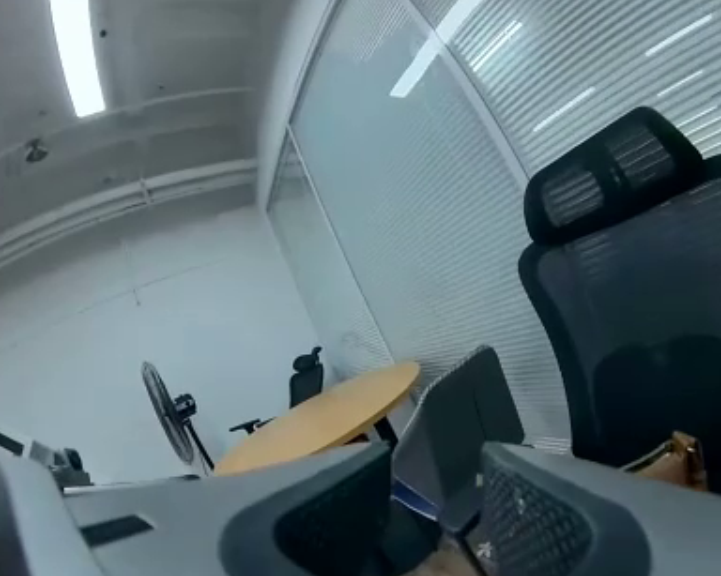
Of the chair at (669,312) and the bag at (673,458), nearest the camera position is the bag.
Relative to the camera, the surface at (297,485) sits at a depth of 7.1 cm.
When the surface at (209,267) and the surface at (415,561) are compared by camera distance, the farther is the surface at (209,267).
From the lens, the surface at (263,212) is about 285.3 cm away.
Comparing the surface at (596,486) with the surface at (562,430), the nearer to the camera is the surface at (596,486).
